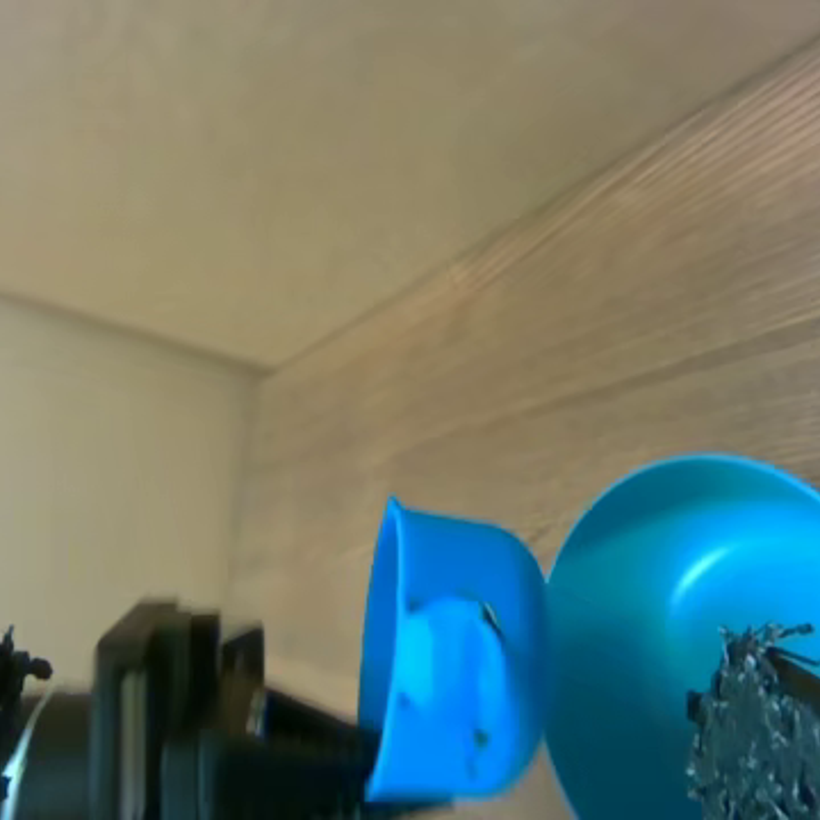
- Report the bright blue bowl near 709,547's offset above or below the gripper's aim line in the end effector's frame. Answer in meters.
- down: 0.124m
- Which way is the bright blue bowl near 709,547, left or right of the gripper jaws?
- right
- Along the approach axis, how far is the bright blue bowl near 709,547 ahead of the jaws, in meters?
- 0.204m
